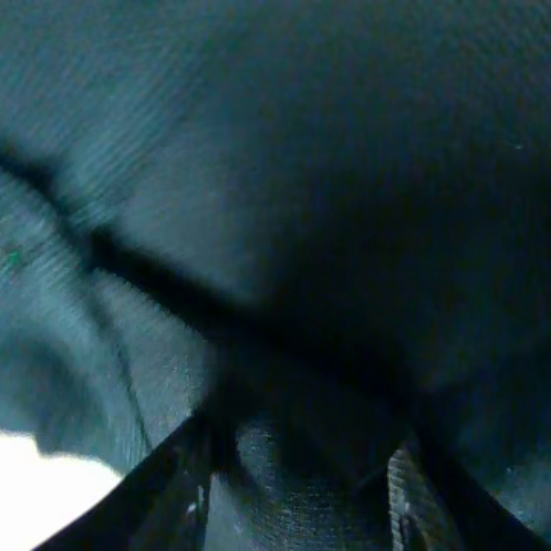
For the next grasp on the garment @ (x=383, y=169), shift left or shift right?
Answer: Right.
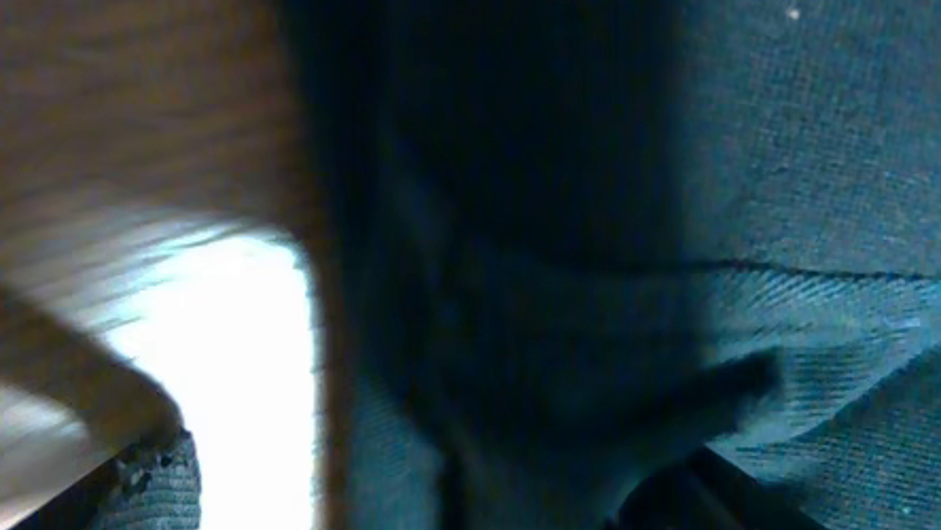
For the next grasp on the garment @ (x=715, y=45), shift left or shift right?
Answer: Right.
